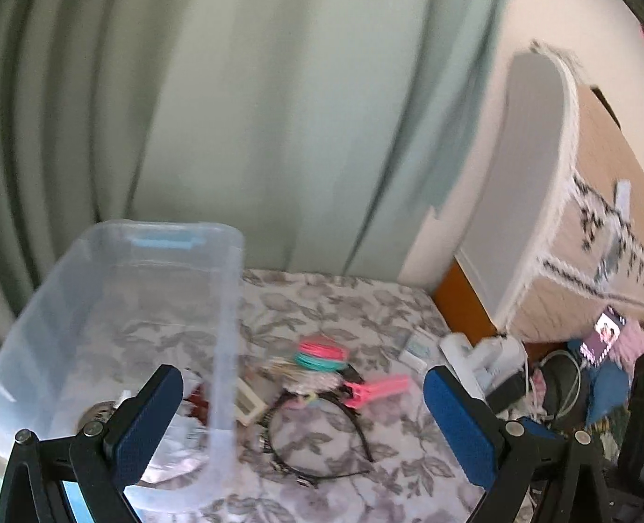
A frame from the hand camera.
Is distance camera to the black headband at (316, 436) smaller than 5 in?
no
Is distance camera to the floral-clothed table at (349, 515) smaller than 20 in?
yes
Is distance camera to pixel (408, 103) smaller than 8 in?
no
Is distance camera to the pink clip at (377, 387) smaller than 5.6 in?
no
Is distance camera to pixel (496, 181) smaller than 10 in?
no
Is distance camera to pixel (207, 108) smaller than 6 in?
no
